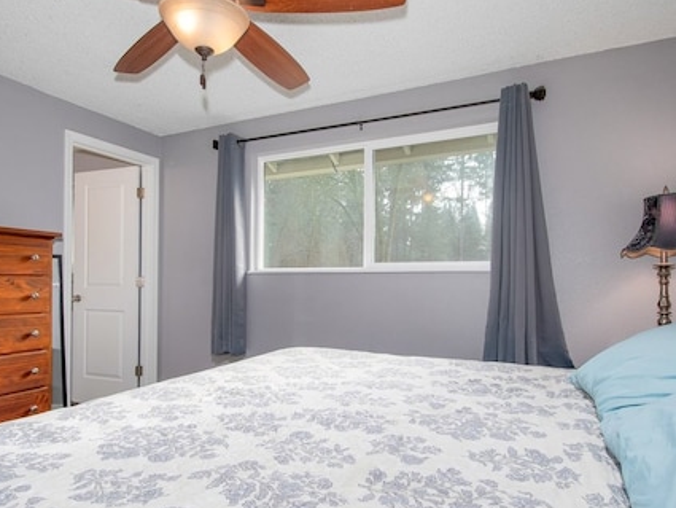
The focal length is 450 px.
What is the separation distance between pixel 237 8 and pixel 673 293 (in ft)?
8.81

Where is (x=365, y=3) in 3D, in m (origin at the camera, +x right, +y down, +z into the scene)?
(0.09, -0.86, 1.56)

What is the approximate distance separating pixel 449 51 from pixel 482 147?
2.29 feet

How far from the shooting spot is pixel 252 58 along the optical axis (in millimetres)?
1902

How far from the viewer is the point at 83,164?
14.5ft

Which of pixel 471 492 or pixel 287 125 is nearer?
pixel 471 492

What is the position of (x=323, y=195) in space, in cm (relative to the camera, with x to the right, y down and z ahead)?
(-12, -47, 362)

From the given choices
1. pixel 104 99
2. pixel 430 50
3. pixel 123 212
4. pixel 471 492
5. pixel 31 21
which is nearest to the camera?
pixel 471 492

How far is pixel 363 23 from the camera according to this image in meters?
2.36

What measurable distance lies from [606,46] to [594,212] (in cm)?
96

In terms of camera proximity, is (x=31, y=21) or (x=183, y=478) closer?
(x=183, y=478)

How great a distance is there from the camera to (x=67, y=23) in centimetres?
224

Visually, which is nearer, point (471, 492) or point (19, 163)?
point (471, 492)

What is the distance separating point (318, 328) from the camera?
3460 millimetres

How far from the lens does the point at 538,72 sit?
2.90 metres

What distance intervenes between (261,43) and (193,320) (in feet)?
9.04

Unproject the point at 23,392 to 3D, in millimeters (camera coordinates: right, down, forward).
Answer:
(-1711, 751, 2350)

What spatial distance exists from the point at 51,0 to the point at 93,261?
2.54 metres

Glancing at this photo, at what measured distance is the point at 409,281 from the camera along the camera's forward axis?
10.5 ft

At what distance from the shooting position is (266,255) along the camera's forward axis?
3.81 metres

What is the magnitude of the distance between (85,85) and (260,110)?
4.18 feet

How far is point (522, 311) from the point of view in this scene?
2.72 m

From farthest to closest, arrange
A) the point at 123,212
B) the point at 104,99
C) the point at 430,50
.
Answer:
1. the point at 123,212
2. the point at 104,99
3. the point at 430,50
